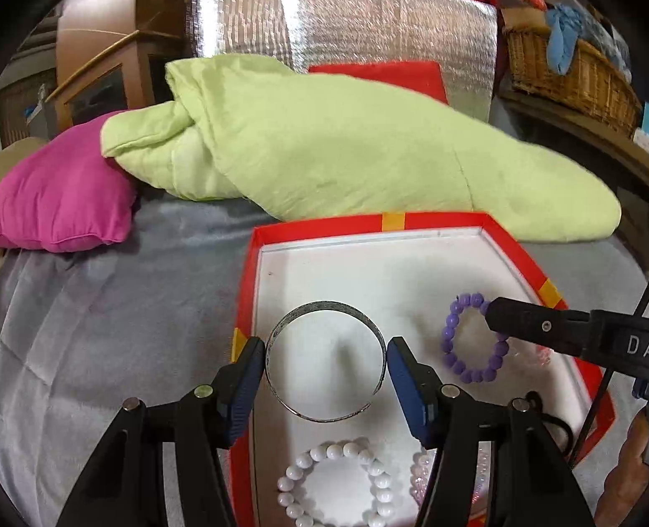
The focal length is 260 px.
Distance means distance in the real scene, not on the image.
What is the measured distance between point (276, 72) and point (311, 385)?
412mm

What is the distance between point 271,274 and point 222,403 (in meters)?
0.166

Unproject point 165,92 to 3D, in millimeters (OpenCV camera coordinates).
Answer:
(-474, -524, 533)

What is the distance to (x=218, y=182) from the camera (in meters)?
0.251

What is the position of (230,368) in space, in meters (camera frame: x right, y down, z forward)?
(-0.036, 0.040, 0.087)

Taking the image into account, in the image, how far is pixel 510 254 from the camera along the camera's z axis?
22.1cm

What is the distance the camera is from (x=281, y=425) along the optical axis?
0.431 feet

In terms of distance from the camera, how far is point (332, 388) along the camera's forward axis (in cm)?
14.9

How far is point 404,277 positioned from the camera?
0.217m

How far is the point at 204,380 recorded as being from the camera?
155mm

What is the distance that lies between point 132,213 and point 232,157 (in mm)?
206

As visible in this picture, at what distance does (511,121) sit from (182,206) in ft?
3.631

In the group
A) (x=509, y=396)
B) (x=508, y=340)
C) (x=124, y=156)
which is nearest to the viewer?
(x=509, y=396)

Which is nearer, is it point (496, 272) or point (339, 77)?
point (496, 272)

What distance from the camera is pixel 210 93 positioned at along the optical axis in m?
0.215

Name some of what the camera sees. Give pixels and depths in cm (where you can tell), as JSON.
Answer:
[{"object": "silver bangle", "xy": [326, 361]}, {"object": "red tray", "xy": [391, 221], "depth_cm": 25.3}, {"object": "purple bead bracelet", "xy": [474, 338]}]

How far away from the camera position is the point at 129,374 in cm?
15.3

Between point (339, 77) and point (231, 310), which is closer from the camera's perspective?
point (231, 310)
